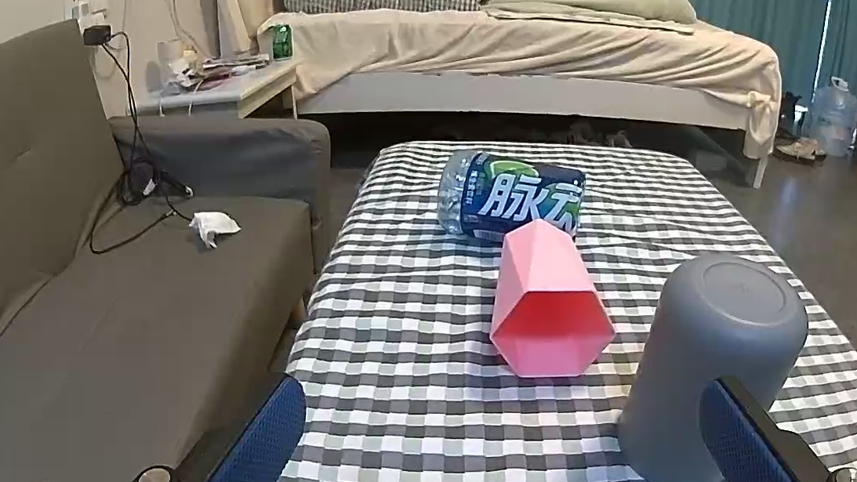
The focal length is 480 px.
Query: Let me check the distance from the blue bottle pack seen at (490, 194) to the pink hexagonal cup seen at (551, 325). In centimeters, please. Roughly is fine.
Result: approx. 14 cm
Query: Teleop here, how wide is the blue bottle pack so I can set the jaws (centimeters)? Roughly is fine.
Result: approx. 6 cm
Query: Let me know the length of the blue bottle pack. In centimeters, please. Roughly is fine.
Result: approx. 11 cm
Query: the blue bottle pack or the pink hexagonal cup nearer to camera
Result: the pink hexagonal cup
